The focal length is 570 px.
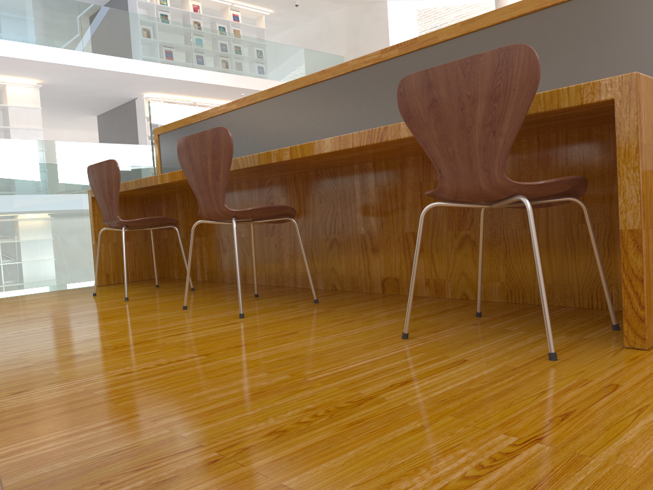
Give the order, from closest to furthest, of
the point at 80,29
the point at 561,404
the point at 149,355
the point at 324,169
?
the point at 561,404, the point at 149,355, the point at 324,169, the point at 80,29

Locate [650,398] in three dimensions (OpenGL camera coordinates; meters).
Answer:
(0.54, -0.26, -0.95)

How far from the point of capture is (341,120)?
2.57 meters

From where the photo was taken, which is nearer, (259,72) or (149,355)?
(149,355)

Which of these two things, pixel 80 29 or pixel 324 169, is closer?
pixel 324 169

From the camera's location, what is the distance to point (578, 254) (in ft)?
5.86

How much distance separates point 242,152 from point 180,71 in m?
6.83

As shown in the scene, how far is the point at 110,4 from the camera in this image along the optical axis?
10.8 metres

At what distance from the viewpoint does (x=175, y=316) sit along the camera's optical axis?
7.01 ft

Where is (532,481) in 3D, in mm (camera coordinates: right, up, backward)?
(250, -287, -686)

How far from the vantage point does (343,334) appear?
5.33 feet

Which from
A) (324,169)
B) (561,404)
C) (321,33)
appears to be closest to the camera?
(561,404)

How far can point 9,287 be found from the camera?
322cm

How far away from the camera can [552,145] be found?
71.6 inches

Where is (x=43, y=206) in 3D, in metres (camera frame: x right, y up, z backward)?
(-1.68, 0.23, -3.36)

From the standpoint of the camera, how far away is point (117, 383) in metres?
1.25

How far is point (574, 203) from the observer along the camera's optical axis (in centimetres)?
178

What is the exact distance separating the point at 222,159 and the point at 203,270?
1.54 metres

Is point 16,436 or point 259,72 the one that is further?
point 259,72

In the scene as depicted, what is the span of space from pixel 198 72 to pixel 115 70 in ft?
4.70

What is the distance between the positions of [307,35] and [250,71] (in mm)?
3214

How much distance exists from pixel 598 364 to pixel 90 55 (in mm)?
8719

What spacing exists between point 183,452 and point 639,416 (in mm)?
695
